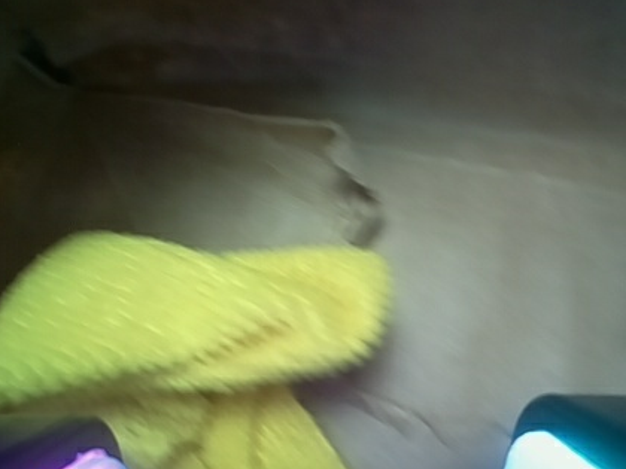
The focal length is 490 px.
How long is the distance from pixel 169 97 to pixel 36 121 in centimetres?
3.8

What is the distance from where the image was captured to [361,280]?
83 millimetres

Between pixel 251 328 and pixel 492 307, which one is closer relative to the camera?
pixel 251 328

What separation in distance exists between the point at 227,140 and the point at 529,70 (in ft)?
0.242

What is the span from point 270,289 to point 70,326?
1.27 inches

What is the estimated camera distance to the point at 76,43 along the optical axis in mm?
124

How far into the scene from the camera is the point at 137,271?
8.1 centimetres

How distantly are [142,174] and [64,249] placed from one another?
0.043 metres

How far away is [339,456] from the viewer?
9.8 cm

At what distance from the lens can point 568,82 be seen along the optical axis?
0.115 metres

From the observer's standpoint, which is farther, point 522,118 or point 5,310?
point 522,118

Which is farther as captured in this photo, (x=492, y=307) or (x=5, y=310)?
(x=492, y=307)

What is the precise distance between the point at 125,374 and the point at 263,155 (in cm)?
6.6

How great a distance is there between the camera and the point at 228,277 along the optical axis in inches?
3.19

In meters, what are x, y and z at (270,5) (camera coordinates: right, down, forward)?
(-0.010, -0.054, 0.117)

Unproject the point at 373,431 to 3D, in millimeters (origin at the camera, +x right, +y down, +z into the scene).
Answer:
(13, 41, 100)

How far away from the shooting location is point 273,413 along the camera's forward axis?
0.093 metres

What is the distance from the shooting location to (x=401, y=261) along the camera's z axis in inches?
4.43

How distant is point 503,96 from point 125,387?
10.4 cm

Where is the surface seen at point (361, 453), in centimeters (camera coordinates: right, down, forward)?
(1.0, 4.5, 9.8)

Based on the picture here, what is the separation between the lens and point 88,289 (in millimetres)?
78
